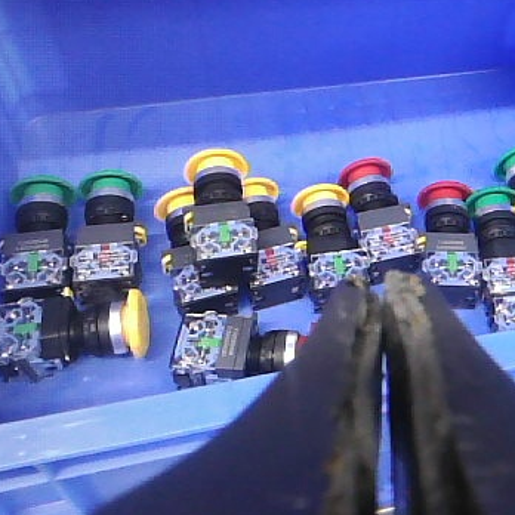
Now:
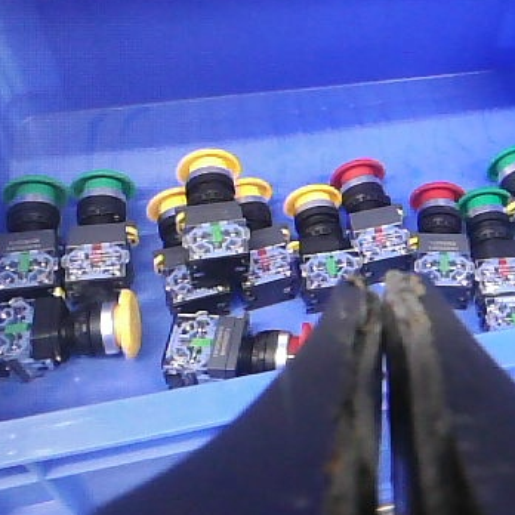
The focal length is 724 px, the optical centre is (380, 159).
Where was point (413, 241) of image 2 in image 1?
[421, 241]
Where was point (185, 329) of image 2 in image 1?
[194, 329]
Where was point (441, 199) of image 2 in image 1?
[449, 198]
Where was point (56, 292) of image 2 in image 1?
[65, 292]
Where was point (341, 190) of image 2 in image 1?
[348, 189]
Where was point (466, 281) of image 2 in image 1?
[475, 281]
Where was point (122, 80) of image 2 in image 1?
[129, 80]
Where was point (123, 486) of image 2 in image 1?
[133, 486]
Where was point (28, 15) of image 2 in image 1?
[36, 15]
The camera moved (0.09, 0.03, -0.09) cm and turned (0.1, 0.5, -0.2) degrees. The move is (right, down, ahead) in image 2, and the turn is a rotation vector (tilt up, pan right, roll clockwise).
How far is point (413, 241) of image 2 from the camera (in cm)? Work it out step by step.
Match in image 1: (421, 241)
Lens distortion: small
Corrected for the turn = (421, 241) rotated by (-0.1, -0.5, 0.2) degrees = (414, 242)
Disparity in x = 414 - 413 = 1 px, too small to triangulate
Estimated depth ≈ 45.4 cm
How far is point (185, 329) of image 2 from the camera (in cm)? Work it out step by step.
Match in image 1: (194, 329)
Lens distortion: small
Corrected for the turn = (194, 329) rotated by (-0.1, -0.5, 0.2) degrees = (187, 330)
Disparity in x = 187 - 185 = 2 px, too small to triangulate
Estimated depth ≈ 39.7 cm
